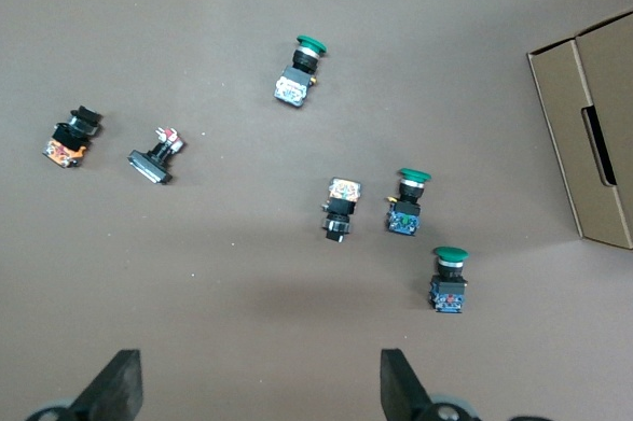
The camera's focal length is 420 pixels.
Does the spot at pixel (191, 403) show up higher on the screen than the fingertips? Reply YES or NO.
NO
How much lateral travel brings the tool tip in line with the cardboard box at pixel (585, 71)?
right 30.9 cm
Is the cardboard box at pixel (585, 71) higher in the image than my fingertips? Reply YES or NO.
YES
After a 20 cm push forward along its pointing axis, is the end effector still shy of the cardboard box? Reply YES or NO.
YES
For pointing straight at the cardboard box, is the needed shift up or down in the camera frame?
up
